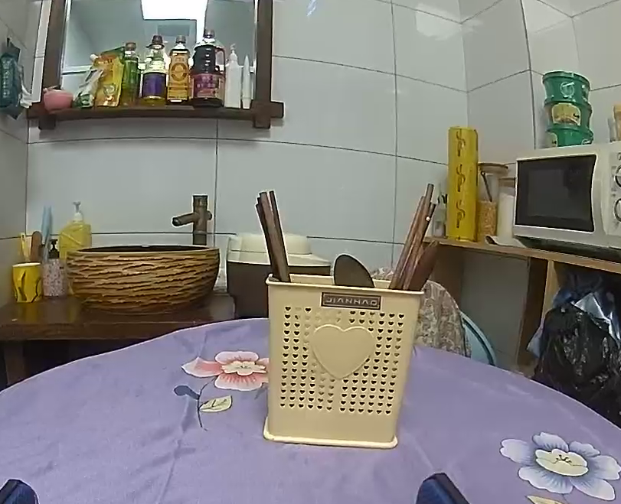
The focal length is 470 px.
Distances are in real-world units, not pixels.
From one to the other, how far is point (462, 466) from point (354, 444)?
110 mm

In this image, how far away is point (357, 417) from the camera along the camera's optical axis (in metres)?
0.424

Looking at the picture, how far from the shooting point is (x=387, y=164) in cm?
157.4

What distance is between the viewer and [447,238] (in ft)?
4.864

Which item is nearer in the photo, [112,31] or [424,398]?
[424,398]

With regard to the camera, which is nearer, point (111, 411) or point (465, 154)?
point (111, 411)

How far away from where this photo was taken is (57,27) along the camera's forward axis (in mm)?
1229

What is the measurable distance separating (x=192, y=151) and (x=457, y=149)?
0.818 m

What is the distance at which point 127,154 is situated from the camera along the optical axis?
1341mm

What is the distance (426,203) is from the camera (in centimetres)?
49.5

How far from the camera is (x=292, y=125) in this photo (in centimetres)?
147.8

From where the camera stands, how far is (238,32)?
142.2 cm

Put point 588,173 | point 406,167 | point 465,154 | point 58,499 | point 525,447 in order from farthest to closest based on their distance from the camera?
point 406,167 → point 465,154 → point 588,173 → point 525,447 → point 58,499

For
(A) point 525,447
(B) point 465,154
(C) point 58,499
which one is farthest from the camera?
(B) point 465,154

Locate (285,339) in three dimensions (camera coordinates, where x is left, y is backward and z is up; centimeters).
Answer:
(2.2, -41.6, -7.8)

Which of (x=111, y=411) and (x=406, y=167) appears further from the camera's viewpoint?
(x=406, y=167)

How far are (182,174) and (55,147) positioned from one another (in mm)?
412

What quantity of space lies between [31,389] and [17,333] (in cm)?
47.0

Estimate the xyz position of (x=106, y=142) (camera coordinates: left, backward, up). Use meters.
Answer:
(0.604, -1.321, 0.358)

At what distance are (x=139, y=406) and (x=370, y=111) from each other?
1323 millimetres

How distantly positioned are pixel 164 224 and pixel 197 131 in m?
0.311

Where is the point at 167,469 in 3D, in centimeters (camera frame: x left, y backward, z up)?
(11.7, -34.6, -17.9)

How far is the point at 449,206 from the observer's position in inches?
57.48
